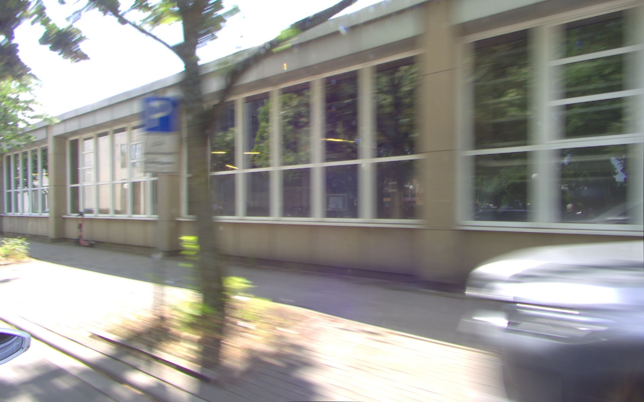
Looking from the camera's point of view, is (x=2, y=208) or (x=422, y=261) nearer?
(x=422, y=261)

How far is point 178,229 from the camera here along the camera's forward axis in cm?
953

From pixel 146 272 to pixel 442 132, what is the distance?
260 inches

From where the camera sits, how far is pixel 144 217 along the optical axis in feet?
35.1

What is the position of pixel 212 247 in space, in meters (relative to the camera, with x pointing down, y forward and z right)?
(0.45, 3.82, -1.28)

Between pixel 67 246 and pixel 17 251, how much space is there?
258 centimetres

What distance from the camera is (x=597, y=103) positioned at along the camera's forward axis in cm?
483

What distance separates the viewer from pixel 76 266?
8099 millimetres

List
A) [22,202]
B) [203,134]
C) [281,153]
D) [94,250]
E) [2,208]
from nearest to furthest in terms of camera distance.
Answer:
[203,134] → [281,153] → [94,250] → [22,202] → [2,208]

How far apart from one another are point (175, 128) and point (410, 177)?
4.03m

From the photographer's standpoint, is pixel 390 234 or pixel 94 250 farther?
pixel 94 250

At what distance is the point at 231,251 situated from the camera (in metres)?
8.38

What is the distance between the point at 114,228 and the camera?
11518 mm

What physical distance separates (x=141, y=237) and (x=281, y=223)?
586 cm

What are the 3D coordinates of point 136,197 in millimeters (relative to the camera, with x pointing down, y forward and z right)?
(-322, 11260, -6361)

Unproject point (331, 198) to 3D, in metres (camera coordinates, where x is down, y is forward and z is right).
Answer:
(-0.22, 8.32, 0.22)

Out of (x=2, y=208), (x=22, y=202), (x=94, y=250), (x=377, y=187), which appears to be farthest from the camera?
(x=2, y=208)

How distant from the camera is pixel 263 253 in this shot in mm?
7837

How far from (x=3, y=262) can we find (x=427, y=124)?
10.8 meters

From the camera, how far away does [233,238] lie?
27.5ft

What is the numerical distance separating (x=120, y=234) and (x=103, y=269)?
411 centimetres

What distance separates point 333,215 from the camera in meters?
8.29

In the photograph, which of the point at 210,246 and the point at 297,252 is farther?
the point at 297,252
